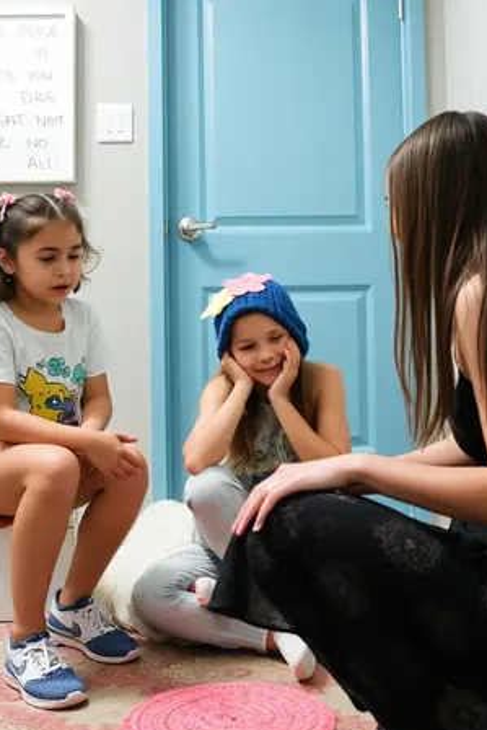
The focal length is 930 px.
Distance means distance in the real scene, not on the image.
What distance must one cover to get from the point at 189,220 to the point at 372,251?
56cm

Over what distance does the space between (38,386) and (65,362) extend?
0.27 ft

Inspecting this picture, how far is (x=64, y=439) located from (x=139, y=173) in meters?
1.24

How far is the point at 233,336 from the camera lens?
6.13ft

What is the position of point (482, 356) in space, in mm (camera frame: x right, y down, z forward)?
(252, -9, 970)

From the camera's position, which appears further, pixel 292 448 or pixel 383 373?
pixel 383 373

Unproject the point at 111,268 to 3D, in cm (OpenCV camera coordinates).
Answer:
(-39, -29, 276)

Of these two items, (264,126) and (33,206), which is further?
(264,126)

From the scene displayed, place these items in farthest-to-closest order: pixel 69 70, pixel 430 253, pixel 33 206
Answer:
pixel 69 70, pixel 33 206, pixel 430 253

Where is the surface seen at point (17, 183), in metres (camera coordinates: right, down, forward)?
(-0.66, -0.53, 2.71)

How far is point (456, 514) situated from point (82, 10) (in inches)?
88.5

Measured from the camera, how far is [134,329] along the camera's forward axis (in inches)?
109

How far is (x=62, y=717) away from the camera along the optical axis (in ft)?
4.95

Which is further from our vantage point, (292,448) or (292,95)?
(292,95)

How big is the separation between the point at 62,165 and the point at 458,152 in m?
1.85

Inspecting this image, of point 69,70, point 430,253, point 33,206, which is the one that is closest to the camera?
point 430,253

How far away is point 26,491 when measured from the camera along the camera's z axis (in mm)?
1682

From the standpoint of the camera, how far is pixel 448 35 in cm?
268

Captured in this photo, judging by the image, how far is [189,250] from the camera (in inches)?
109

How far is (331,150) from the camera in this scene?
2.79 meters

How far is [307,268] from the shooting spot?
277cm

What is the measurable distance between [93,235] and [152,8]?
70 centimetres

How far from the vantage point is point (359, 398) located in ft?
9.17
